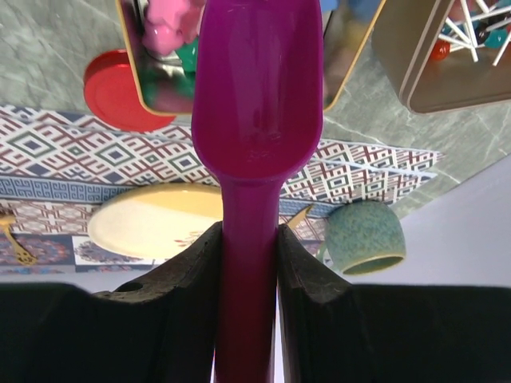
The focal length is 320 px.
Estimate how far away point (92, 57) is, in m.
0.195
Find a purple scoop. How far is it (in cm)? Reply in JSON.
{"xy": [258, 115], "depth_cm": 11.8}
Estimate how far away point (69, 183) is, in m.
0.302
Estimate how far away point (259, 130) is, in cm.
11.8
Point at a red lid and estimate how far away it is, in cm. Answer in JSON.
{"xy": [110, 93], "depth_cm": 20.5}
